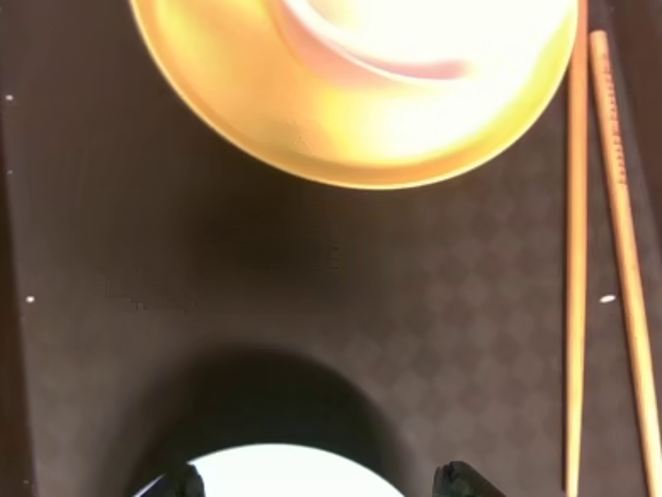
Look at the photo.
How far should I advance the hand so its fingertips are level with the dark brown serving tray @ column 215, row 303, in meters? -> 0.122 m
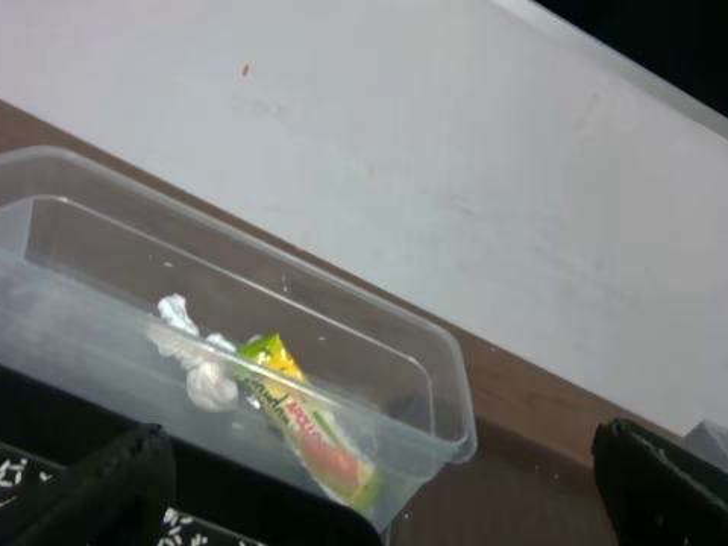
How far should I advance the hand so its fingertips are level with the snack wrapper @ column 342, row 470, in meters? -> 0.124 m
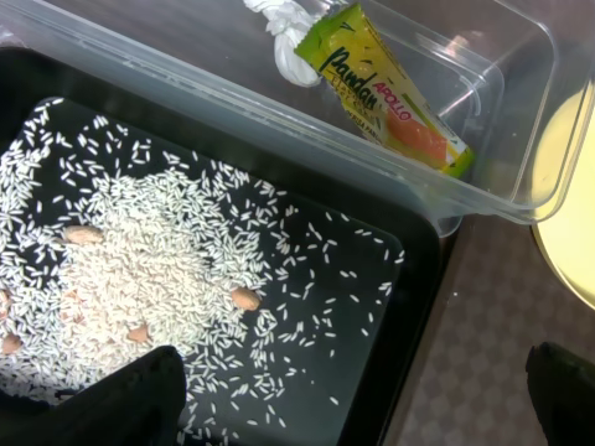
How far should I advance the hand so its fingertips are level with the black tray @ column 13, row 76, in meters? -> 0.159 m
